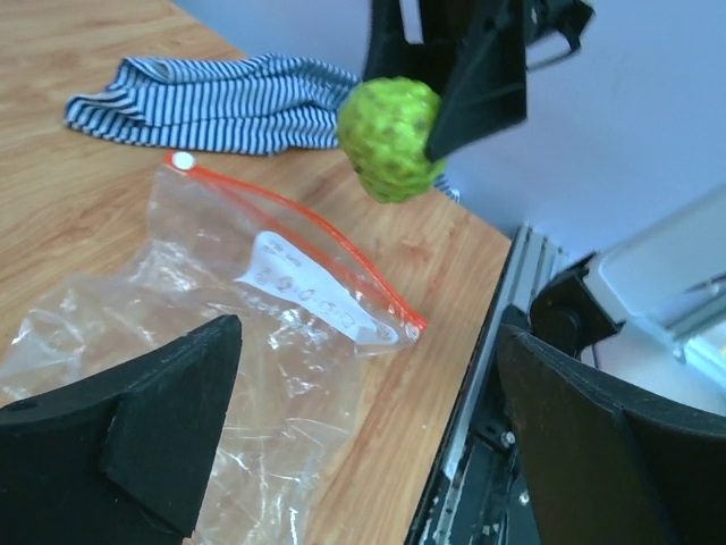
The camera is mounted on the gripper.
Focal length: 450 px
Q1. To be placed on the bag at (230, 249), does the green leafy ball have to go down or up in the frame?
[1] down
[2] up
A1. 1

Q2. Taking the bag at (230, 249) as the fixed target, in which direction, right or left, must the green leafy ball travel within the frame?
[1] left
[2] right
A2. 1

